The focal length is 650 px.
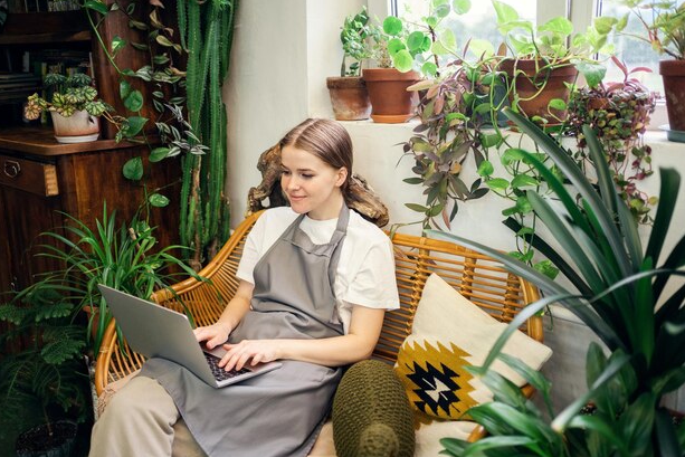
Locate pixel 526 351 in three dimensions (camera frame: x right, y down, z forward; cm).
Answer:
(45, 30, 159)

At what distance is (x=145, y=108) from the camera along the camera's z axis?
2.53 metres

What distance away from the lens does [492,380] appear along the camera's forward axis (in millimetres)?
1286

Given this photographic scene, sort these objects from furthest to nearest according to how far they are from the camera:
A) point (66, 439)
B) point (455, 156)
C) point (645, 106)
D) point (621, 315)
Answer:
point (66, 439), point (455, 156), point (645, 106), point (621, 315)

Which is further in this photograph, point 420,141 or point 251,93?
point 251,93

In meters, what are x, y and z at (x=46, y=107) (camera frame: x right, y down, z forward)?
(-1.10, -0.45, 2.41)

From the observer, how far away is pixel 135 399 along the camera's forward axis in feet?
5.26

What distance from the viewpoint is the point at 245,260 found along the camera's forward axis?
6.86 ft

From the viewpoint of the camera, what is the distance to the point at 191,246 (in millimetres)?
2622

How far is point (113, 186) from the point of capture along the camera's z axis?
2520mm

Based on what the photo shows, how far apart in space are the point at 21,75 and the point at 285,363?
212 centimetres

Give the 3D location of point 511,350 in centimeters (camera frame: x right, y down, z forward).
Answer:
(41, 30, 160)

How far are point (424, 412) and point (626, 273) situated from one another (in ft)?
2.27

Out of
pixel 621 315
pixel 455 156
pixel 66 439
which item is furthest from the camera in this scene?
pixel 66 439

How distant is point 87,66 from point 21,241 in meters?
0.81

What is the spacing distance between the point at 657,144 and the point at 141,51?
185cm

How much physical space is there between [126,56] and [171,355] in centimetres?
129

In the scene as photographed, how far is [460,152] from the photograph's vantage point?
1901 millimetres

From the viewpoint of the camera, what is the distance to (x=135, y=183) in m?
2.59

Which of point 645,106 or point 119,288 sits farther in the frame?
point 119,288

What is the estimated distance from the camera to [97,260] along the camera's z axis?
7.05ft

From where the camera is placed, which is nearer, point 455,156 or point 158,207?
point 455,156

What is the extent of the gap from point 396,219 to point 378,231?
0.89ft
